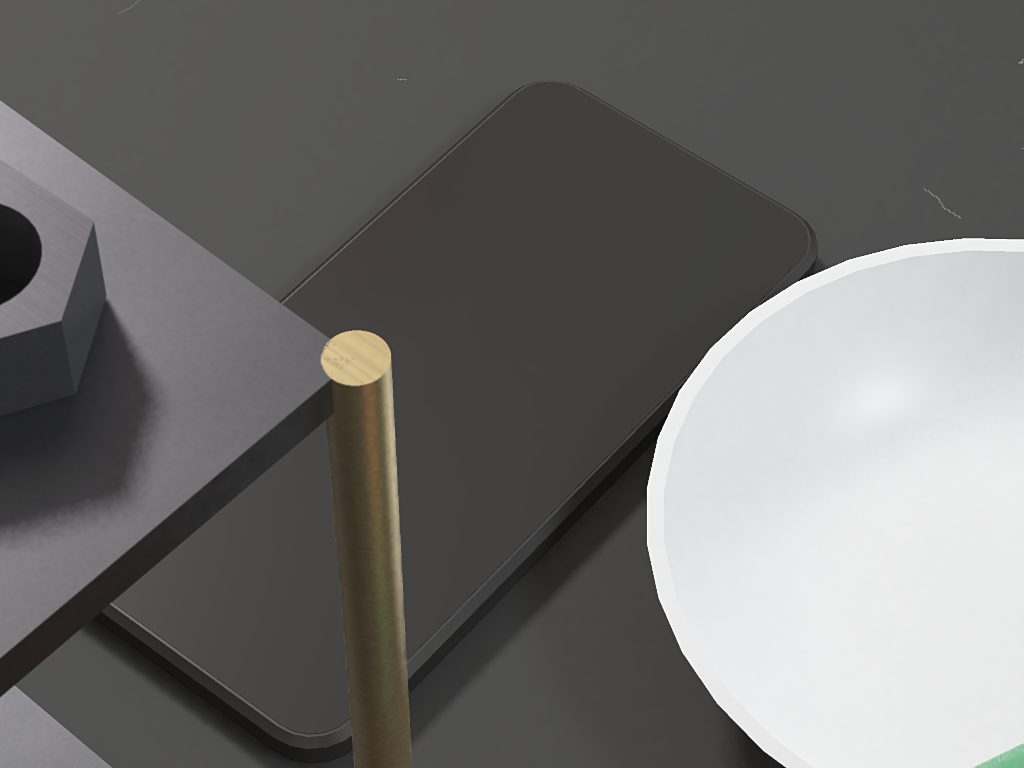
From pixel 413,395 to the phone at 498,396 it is 16 mm.
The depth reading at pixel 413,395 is 543 mm.
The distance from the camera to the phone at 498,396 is 543 mm.
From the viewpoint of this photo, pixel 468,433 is 537 mm away.
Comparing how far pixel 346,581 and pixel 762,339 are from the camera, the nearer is pixel 346,581.
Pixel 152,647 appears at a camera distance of 510 mm.
